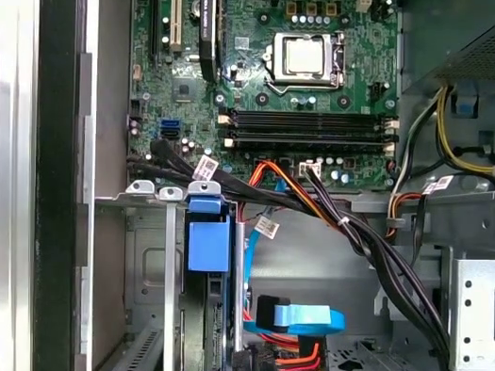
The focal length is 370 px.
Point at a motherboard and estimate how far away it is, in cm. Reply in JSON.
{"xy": [247, 75], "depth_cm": 33.8}
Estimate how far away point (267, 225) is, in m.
0.302
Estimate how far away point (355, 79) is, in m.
0.341
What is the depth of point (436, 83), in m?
0.324
